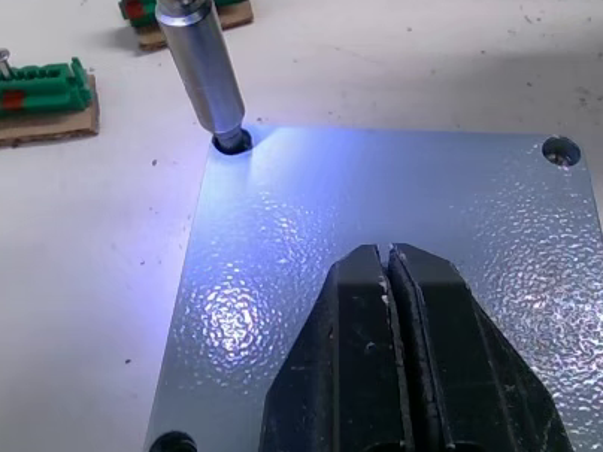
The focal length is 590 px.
<question>Which is the closer of the two, the spot at pixel (402,299) or the spot at pixel (396,151)?</question>
<answer>the spot at pixel (402,299)</answer>
<question>Which object, the spot at pixel (547,231) or the spot at pixel (430,345), has more distance to the camera?</question>
<answer>the spot at pixel (547,231)</answer>
<question>What's the straight distance from the lid near (448,240) over to the spot at pixel (366,140) in centimetres?</question>
<answer>around 3cm</answer>
<question>Report the depth value at the lid near (448,240). In centimetres, please.</question>
<answer>around 11cm</answer>
<question>How far do you reckon the spot at pixel (547,231) is from the spot at pixel (402,299) in centimetres?</question>
<answer>around 4cm</answer>
<question>Which of the spot at pixel (20,149) and the spot at pixel (366,140) is at the greater distance from the camera?</question>
<answer>the spot at pixel (20,149)</answer>
